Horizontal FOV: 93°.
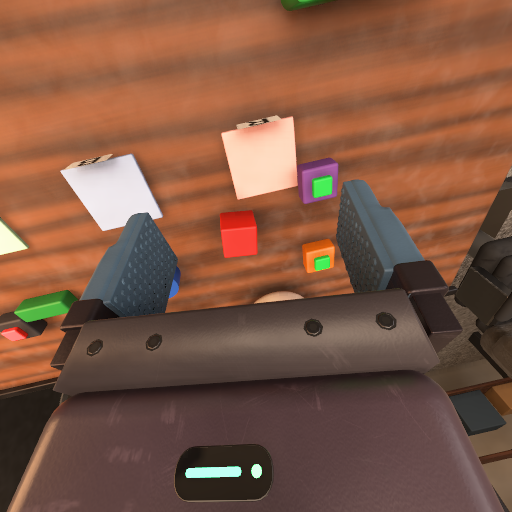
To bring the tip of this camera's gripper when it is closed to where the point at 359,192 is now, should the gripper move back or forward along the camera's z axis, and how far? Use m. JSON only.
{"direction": "back", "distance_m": 0.028}

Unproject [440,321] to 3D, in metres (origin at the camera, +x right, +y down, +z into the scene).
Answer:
(0.049, 0.017, 0.064)

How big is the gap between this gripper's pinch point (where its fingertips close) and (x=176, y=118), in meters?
0.224

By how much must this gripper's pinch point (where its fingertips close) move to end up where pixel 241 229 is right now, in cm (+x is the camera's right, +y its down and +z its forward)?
(-1.6, -2.0, 19.7)

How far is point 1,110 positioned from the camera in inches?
9.94

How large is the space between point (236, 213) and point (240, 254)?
0.061 m

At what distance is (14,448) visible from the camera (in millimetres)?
1109

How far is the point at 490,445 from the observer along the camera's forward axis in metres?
2.550

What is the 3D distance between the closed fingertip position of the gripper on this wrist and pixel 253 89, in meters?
0.223

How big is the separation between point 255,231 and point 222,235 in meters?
0.046

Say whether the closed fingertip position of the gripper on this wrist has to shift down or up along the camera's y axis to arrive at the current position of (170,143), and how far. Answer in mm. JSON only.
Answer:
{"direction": "up", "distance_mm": 121}

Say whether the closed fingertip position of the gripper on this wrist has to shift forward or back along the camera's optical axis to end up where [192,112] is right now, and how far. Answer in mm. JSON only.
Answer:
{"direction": "forward", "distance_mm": 148}

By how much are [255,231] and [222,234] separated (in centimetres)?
4.5

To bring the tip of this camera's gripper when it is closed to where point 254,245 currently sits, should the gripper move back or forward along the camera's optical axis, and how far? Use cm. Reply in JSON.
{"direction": "forward", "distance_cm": 21.7}

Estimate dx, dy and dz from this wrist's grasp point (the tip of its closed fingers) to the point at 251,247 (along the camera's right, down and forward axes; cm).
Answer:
(-0.2, 0.4, 21.9)

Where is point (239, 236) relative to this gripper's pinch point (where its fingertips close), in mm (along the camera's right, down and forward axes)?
(-19, -11, 204)

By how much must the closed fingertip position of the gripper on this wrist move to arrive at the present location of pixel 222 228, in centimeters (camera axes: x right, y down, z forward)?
(-4.1, -2.1, 19.6)

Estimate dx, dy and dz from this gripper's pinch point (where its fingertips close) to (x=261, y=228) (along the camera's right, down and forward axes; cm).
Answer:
(1.3, -2.8, 26.1)

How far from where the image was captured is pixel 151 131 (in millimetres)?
284

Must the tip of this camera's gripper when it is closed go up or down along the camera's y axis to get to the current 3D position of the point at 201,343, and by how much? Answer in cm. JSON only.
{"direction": "down", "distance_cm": 3.9}
